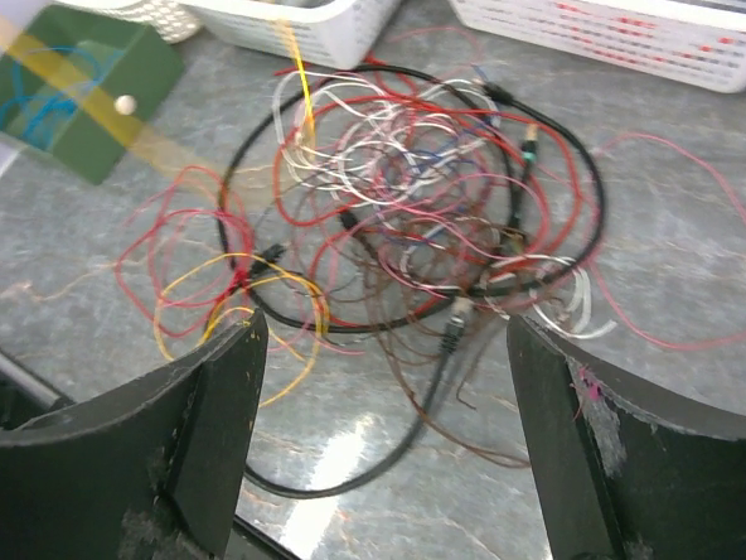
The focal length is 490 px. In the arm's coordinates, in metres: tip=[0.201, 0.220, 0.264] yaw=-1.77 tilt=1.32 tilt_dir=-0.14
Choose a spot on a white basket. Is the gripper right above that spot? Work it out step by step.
White basket: pixel (702, 46)
Going straight down, the gripper lands at: (466, 426)
Gap right in the image ~ 0.206 m
Gap up in the image ~ 0.260 m
Image right, in the arm's axes = (cos(yaw), sin(yaw)) = (cos(-1.77), sin(-1.77)) = (-0.198, -0.980)
Image up, in the arm's axes = (-sin(yaw), cos(yaw)) = (0.980, -0.198)
Move = gap right * image right + gap up * image up = 0.206 * (-0.198, -0.980) + 0.260 * (0.980, -0.198) = (0.214, -0.253) m
Target = tip + move = (0.201, 0.220) + (0.214, -0.253) = (0.415, -0.033) m
Length of the move = sqrt(0.214**2 + (-0.253)**2) = 0.331 m
Lined up (within 0.02 m)? 0.331 >= 0.02, so no
